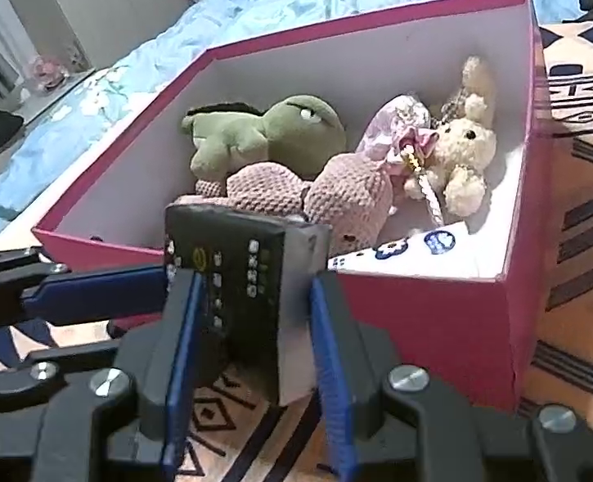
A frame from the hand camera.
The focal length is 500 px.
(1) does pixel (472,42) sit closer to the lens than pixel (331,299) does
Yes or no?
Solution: No.
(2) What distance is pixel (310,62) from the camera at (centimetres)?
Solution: Roughly 38.1 centimeters.
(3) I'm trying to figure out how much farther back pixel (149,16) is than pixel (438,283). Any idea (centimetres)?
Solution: Roughly 232.3 centimeters.
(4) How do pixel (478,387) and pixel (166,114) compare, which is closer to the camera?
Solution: Pixel (478,387).
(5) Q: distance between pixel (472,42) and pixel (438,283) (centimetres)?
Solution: Roughly 22.8 centimeters.
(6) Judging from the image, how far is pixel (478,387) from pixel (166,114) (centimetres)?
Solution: Roughly 31.0 centimeters.
